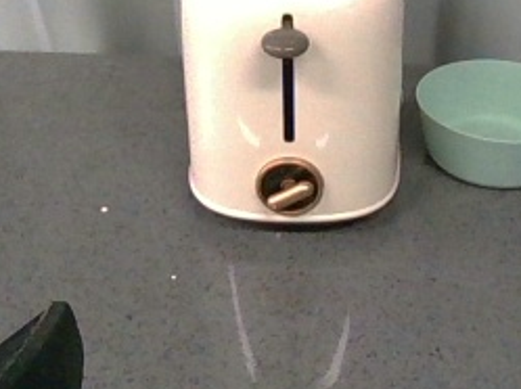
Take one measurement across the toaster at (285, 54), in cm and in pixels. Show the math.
True size: about 12.3 cm
Opposite edges: (183, 54), (400, 54)
Apparent size = 400 - 183 = 217 px
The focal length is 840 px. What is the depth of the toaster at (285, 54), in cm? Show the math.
Distance = focal length * true size / apparent size = 840 * 12.3 / 217 = 47.6 cm
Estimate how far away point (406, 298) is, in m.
0.476
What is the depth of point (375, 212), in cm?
54.9
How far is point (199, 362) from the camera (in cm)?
42.9
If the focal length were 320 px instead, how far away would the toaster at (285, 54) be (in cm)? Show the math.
Distance = focal length * true size / apparent size = 320 * 12.3 / 217 = 18.1 cm
